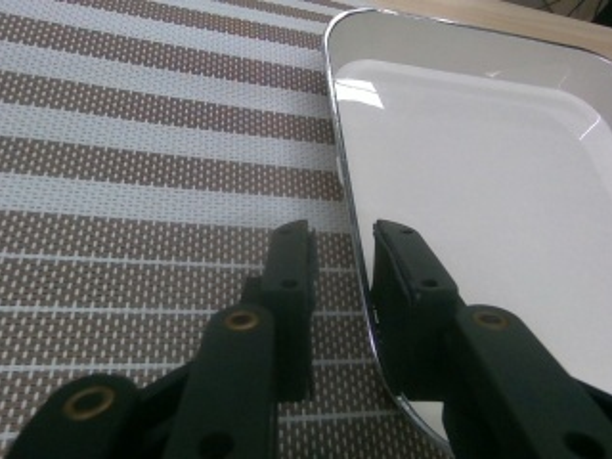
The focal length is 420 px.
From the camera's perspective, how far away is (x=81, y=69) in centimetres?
12.7

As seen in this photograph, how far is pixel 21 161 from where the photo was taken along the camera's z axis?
0.109 metres

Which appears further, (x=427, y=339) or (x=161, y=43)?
(x=161, y=43)

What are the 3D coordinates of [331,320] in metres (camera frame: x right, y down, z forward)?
(0.007, 0.024, 0.111)

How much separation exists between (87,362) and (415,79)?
0.153 meters

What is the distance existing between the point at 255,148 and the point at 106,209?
4.8 cm

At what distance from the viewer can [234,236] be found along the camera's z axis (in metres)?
0.115

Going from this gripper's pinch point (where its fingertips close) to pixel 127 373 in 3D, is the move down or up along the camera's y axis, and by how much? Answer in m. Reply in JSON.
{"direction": "down", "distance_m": 0.025}

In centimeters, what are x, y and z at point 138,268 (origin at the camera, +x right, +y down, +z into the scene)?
(-4.2, 1.0, 10.4)

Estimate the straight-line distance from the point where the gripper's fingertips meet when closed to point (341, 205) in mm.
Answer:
22

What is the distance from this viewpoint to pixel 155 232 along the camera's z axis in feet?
0.359

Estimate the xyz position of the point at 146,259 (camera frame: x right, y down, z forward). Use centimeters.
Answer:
(-4.1, 0.8, 10.5)

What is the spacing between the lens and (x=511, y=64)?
184mm

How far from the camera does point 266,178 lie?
0.416 ft

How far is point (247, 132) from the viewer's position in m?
0.133

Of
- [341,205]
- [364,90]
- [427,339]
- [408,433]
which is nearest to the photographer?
[427,339]

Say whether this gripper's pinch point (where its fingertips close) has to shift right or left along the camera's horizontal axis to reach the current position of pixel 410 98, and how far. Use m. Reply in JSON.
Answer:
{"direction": "right", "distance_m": 0.033}

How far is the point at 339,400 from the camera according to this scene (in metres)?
0.102

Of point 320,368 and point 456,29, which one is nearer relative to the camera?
point 320,368

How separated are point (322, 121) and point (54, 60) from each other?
8.7cm

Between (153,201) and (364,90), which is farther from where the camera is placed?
(364,90)

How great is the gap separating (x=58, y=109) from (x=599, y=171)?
206 millimetres

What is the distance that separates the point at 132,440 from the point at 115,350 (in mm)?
46

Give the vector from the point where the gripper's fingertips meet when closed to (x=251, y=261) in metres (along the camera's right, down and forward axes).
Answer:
(-0.023, 0.001, -0.001)

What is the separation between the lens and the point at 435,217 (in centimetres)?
13.4

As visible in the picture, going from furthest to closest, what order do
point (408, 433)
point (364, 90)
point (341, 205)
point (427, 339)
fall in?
point (364, 90) → point (341, 205) → point (408, 433) → point (427, 339)

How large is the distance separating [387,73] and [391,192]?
0.198 feet
